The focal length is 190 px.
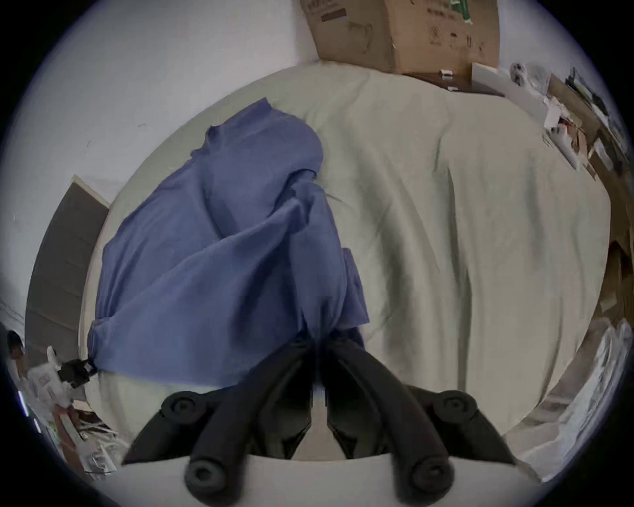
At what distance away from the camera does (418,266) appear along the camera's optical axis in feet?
0.397

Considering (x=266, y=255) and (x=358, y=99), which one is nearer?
(x=266, y=255)

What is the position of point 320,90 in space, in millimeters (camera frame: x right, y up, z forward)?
(7, 348, 300)

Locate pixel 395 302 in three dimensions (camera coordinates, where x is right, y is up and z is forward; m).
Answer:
(0.052, -0.033, 0.117)

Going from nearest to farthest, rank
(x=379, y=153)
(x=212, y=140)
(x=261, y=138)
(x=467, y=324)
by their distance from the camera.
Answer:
(x=467, y=324) < (x=379, y=153) < (x=261, y=138) < (x=212, y=140)

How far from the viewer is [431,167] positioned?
0.499 ft

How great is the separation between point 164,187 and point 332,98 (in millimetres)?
355

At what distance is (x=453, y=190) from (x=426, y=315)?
0.115 m

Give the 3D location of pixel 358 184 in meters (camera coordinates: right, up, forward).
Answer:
(0.039, 0.064, 0.164)

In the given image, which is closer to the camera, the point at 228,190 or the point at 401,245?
the point at 401,245

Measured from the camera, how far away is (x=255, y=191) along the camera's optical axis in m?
0.182

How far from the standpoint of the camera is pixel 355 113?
22.2 cm

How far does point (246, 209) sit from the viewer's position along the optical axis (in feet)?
0.571

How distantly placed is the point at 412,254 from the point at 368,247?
0.034 m

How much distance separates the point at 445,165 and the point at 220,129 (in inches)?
15.28

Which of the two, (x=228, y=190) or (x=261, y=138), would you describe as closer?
(x=228, y=190)

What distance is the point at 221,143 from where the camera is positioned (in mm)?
268

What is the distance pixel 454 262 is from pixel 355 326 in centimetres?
8.6

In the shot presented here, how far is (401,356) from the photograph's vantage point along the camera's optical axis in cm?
10.1

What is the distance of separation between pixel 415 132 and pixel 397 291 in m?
0.196

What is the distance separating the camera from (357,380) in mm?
60

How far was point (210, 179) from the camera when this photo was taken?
221mm

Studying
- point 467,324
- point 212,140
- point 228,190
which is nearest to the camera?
point 467,324
